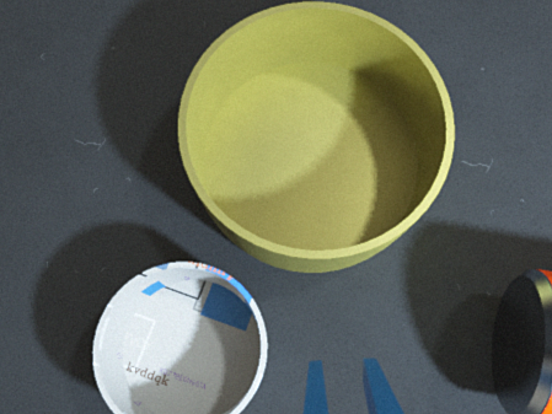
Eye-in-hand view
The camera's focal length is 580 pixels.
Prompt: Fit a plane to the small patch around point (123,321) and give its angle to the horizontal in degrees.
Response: 87

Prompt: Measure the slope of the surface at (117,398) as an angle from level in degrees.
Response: 88

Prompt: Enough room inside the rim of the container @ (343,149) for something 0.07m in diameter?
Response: Yes

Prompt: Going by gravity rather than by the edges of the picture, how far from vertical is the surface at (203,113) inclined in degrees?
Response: 2

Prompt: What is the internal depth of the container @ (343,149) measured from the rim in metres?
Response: 0.06

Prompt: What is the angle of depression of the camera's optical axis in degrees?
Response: 75

